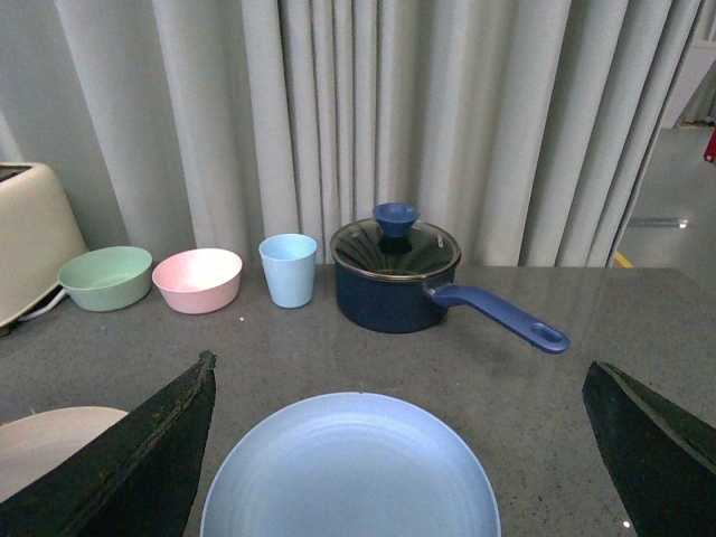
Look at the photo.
Query: To centre the beige plate @ column 38, row 442 in a zoomed-in view, which direction should the image itself be dragged, left or right?
Result: Right
Query: Which side edge of the image is the beige plate @ column 38, row 442 not close to, left or right?
Result: Right
